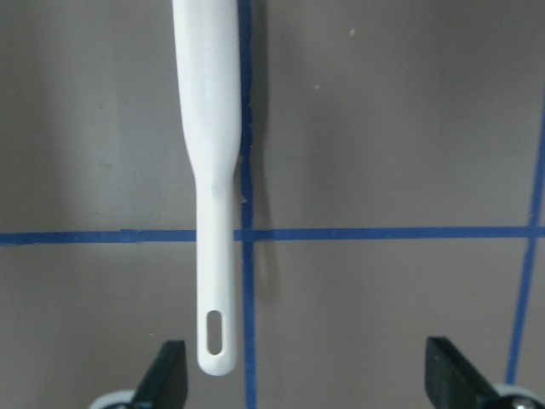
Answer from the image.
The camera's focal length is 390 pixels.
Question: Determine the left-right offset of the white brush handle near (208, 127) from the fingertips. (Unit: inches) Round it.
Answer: Looks like 2 inches to the left.

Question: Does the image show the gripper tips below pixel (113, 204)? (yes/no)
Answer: Yes.

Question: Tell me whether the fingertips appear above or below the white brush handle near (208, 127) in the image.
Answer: In the image, the fingertips are below the white brush handle near (208, 127).

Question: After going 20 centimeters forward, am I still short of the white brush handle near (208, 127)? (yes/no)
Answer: no

